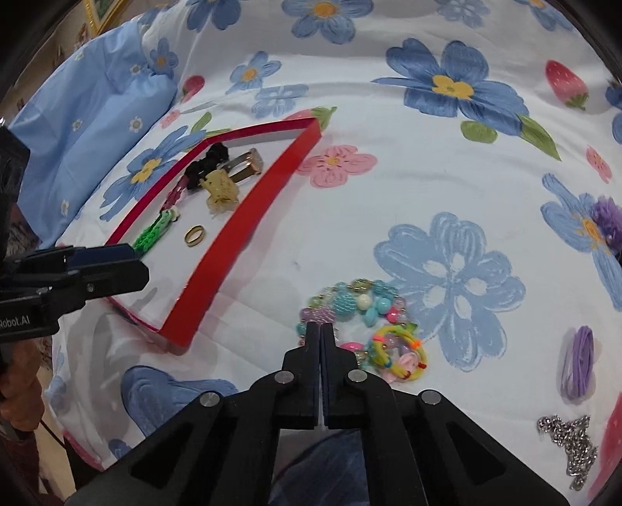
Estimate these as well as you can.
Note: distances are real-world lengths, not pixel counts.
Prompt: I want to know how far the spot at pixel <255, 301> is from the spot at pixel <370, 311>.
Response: about 7.3cm

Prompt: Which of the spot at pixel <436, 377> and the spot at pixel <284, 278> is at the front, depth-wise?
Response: the spot at pixel <436, 377>

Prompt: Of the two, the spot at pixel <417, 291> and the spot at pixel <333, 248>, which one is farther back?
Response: the spot at pixel <333, 248>

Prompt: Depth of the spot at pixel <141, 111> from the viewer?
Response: about 44.6cm

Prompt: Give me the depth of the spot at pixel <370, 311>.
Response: about 13.6cm

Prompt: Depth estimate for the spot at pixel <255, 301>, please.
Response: about 15.3cm

